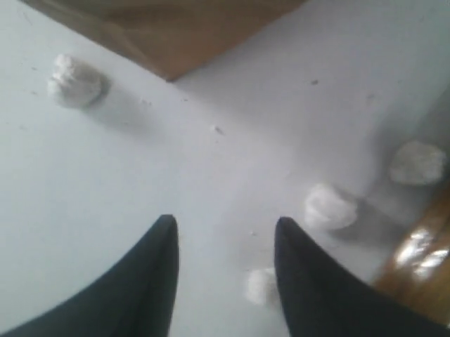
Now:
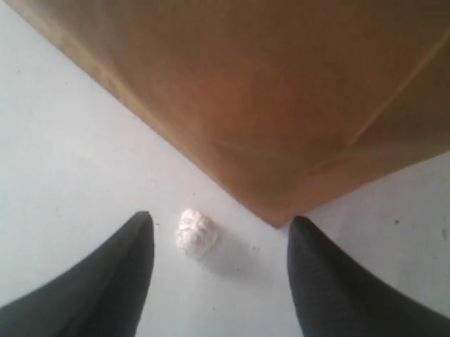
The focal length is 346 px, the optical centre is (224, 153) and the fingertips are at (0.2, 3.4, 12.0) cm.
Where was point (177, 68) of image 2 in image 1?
out of view
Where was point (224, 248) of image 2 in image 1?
[109, 100]
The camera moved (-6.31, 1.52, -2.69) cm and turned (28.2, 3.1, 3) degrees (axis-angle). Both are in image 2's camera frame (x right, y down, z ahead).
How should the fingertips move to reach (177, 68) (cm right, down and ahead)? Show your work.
Match in image 1: out of view, so can't triangulate
Depth ≈ 10.2 cm
Right of the camera = (x − centre x) × depth / focal length = (177 − 224) × 10.2 / 346 = -1.4 cm
Down from the camera = (y − centre y) × depth / focal length = (68 − 153) × 10.2 / 346 = -2.5 cm
Offset = (right, down, depth) − fingertips = (-1.4, -2.5, 10.2) − (0.2, 3.4, 12.0) = (-1.6, -5.9, -1.8) cm
If I closed now, would that point be between the fingertips? no
